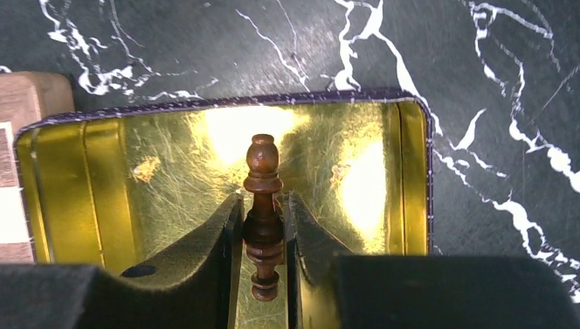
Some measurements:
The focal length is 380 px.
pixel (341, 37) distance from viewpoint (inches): 7
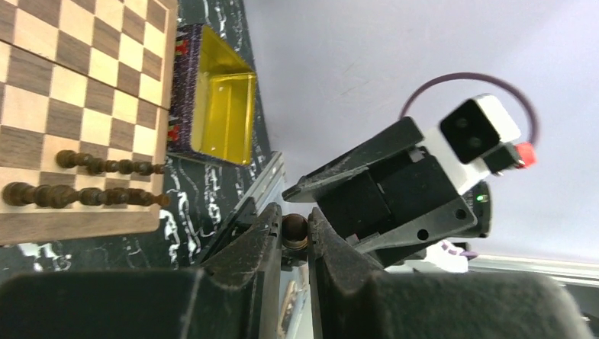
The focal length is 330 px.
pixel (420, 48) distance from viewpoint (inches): 25
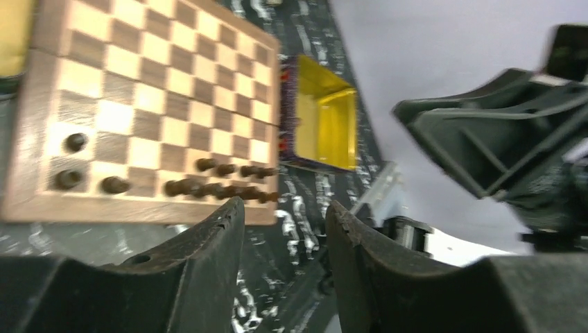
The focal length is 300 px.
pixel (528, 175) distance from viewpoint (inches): 9
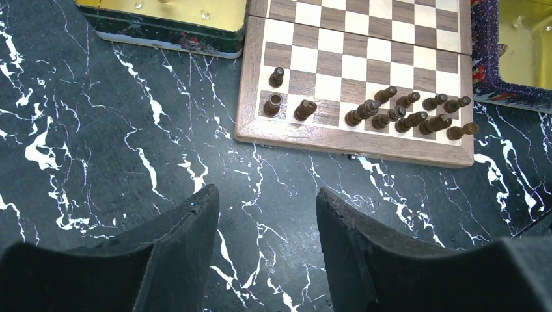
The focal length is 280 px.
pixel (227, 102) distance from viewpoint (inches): 13
